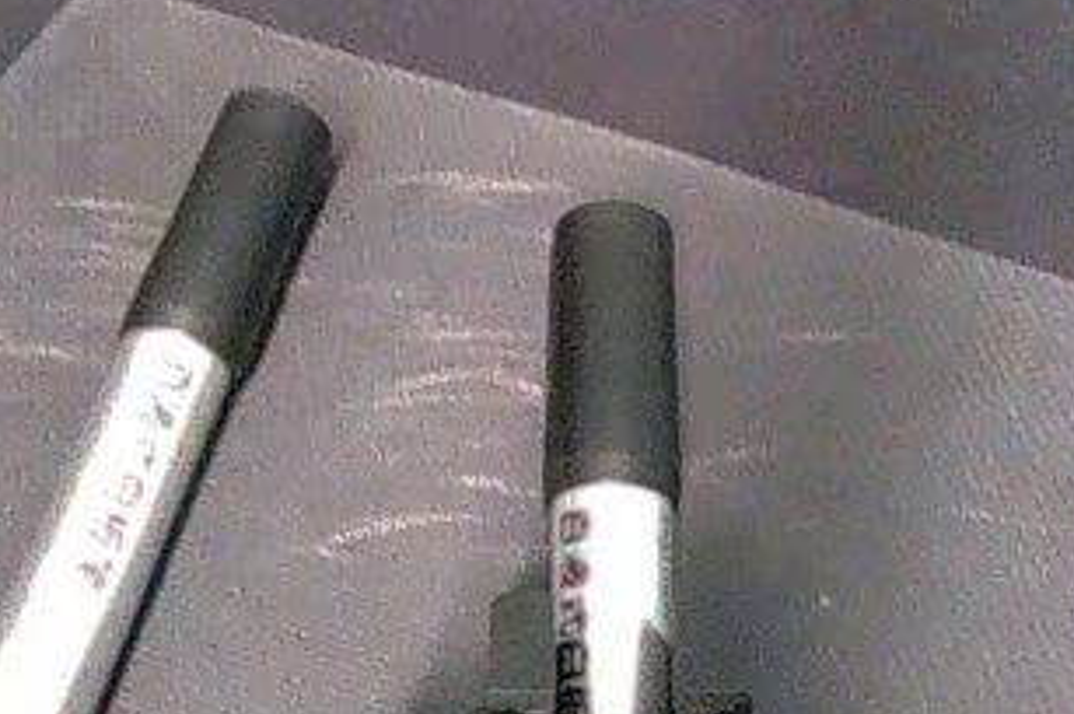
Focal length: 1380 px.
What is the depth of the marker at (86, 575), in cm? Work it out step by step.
Physical size: about 1.6 cm
Edge pixels: (33, 552), (141, 600)
Size in pixels = sqrt((141 - 33)^2 + (600 - 552)^2) = 118 px
Depth = focal length * physical size / size in pixels = 1380 * 1.6 / 118 = 18.7 cm
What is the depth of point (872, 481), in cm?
20.5
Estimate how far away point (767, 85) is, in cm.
25.1
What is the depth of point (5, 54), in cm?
25.5
